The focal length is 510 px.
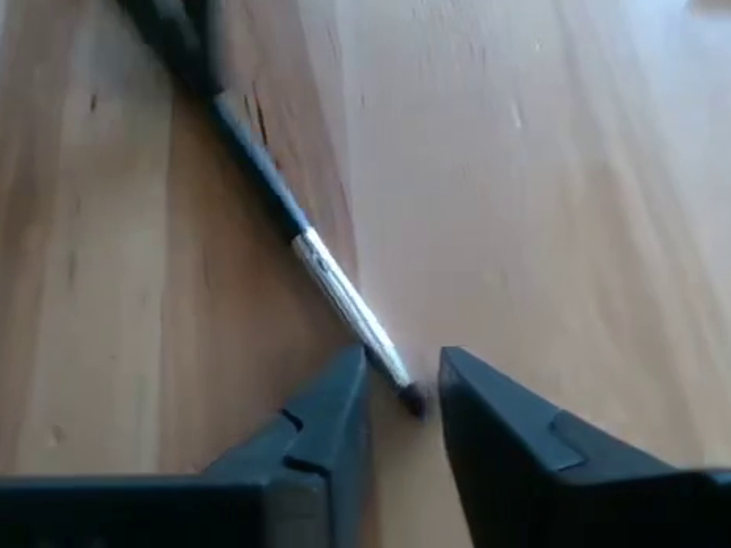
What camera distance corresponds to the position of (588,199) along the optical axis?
0.12 m

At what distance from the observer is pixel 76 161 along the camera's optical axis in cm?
10.4

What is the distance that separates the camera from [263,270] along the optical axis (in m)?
0.10

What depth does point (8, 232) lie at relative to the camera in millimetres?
98

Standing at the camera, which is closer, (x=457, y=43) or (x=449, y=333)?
(x=449, y=333)

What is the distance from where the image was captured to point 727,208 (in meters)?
0.12

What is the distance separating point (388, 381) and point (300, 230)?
35 millimetres

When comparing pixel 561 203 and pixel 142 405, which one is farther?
pixel 561 203

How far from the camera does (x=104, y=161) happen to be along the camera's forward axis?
0.344 feet

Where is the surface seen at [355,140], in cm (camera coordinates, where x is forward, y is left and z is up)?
(11.6, 0.2, 3.0)

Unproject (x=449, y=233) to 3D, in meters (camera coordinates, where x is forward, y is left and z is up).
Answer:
(0.112, -0.018, 0.009)

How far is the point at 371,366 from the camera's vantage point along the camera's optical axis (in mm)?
100

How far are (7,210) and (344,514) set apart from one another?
8.6cm

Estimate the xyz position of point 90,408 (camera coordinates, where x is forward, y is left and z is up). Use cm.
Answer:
(9.0, 4.9, -2.4)

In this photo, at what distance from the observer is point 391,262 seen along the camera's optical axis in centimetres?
10.8

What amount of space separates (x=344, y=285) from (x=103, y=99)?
6.8cm

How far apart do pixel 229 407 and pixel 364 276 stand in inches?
1.43

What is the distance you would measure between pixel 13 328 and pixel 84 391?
0.059 feet

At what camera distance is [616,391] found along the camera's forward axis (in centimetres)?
10.6
